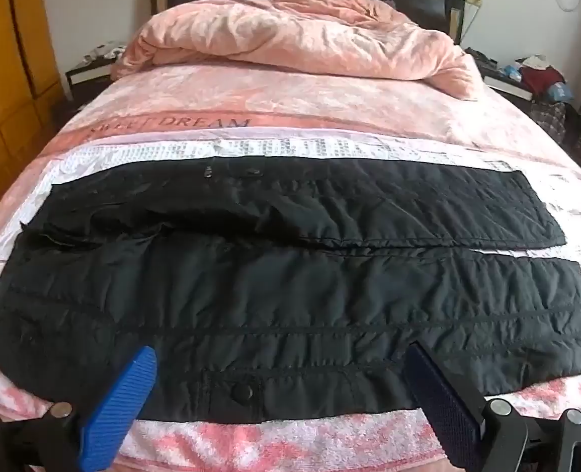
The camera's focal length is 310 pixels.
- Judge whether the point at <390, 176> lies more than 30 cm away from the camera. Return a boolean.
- true
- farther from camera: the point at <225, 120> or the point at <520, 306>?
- the point at <225, 120>
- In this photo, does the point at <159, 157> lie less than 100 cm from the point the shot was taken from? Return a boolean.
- true
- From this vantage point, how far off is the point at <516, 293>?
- 33 cm
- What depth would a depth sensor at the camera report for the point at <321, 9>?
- 116 cm
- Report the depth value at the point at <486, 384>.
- 25 cm
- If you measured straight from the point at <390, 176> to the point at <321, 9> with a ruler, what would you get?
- 117 cm
